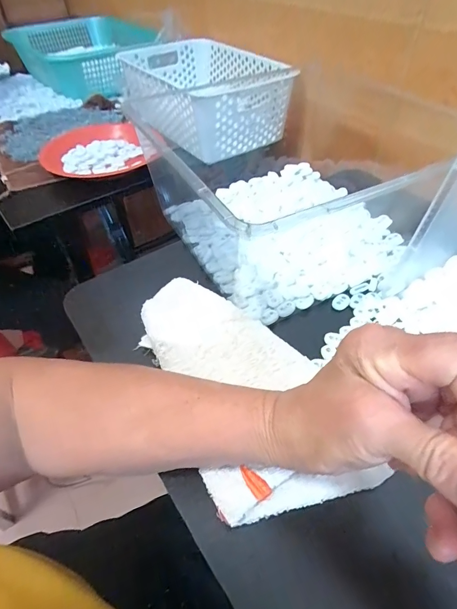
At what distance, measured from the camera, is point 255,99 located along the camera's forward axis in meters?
0.572

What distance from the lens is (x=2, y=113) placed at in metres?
0.753

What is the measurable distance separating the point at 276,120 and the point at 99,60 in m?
0.416

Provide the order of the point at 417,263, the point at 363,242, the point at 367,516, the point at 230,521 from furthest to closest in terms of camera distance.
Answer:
the point at 363,242, the point at 417,263, the point at 367,516, the point at 230,521

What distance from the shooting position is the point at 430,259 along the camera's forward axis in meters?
0.378

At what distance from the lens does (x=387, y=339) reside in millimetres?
175

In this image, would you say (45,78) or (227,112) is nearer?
(227,112)

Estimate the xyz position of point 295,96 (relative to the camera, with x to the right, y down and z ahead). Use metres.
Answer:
(0.114, -0.355, 0.611)

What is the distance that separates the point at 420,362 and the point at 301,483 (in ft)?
0.468

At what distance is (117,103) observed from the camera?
75.3cm

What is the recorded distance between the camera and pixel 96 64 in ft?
2.499

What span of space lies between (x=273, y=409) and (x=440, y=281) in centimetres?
25.8

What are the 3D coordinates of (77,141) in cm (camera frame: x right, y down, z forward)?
(-26.4, -28.4, 62.8)

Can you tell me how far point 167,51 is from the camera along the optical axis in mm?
738

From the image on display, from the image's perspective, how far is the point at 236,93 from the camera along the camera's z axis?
0.543 meters

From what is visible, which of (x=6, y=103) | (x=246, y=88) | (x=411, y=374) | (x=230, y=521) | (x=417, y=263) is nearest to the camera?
(x=411, y=374)

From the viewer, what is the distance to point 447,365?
15.3 centimetres

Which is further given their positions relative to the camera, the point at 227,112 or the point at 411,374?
the point at 227,112

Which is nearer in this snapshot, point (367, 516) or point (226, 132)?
point (367, 516)

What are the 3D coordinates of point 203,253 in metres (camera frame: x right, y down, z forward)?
(-0.030, -0.063, 0.437)

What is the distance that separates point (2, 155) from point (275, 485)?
67.1 cm

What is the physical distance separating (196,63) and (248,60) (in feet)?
0.521

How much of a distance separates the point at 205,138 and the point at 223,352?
0.420 metres
